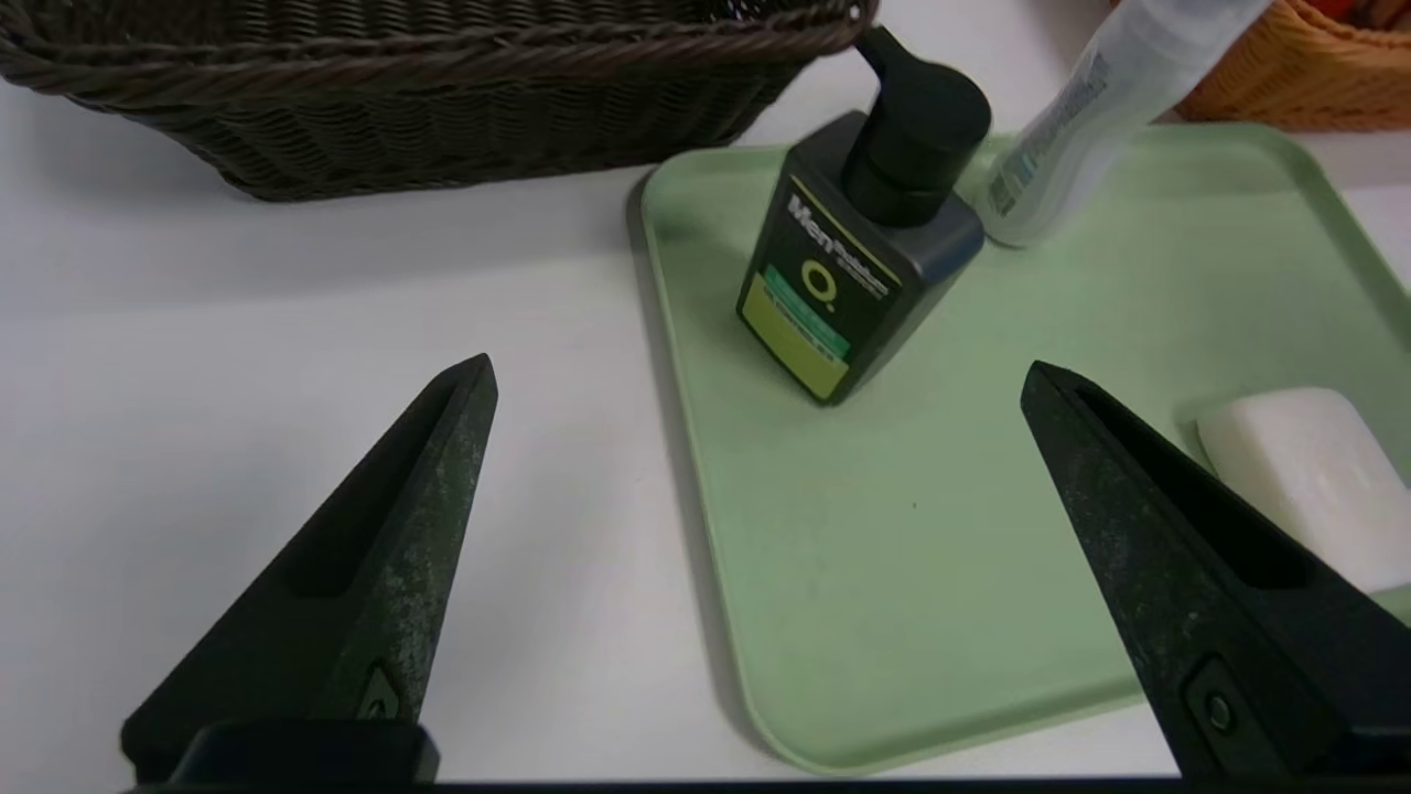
Please work out how wide the black bottle is.
Approximately 2.5 inches

Of the green tray and the black bottle, which lies nearer to the camera?
The black bottle

Estimate the distance between the camera and the soap bar near 1295,453.
Approximately 11.4 inches

